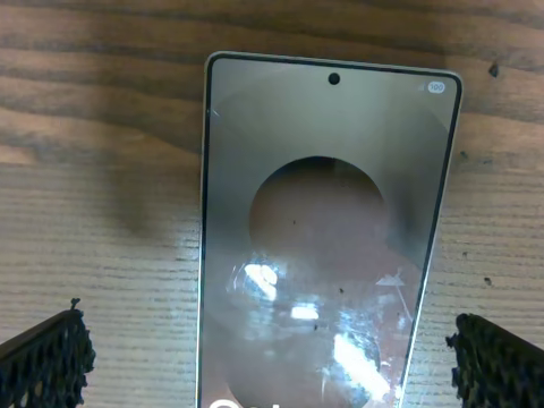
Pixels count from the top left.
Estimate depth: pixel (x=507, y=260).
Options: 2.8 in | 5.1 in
5.1 in
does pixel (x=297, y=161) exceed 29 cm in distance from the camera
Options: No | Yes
No
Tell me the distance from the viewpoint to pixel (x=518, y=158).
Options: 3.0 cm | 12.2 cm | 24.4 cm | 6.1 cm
12.2 cm
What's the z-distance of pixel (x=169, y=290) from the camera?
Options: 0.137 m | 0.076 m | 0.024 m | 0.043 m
0.137 m
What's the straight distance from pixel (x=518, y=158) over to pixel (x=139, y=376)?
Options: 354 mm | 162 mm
162 mm
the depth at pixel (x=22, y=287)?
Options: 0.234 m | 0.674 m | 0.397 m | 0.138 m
0.138 m
